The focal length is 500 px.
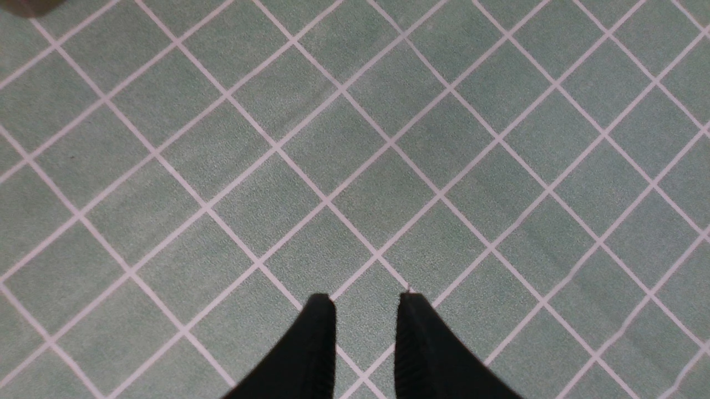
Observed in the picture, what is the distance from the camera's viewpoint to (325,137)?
0.269 m

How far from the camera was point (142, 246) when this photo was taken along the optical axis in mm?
251

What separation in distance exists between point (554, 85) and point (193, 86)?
0.662ft

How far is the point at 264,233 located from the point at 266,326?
0.047m

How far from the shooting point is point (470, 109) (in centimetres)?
28.1

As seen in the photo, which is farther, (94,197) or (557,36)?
(557,36)

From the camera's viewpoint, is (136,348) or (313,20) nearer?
(136,348)

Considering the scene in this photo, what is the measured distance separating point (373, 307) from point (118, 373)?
0.126 meters

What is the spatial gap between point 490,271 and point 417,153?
7.4cm

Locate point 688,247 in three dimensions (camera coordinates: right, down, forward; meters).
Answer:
(0.185, 0.023, 0.282)

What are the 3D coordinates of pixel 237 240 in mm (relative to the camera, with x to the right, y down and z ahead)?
(-61, 17, 256)

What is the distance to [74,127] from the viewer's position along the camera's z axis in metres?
0.257

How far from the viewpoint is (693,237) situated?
0.928ft

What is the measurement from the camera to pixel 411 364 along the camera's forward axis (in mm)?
95

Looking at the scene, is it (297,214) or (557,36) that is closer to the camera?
(297,214)

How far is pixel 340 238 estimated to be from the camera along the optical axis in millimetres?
261

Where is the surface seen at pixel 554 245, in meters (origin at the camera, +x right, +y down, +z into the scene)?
(0.107, 0.021, 0.273)

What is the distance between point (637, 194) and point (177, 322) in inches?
10.10

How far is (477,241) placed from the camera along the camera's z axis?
26.9cm

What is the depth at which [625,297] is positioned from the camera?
0.894 ft
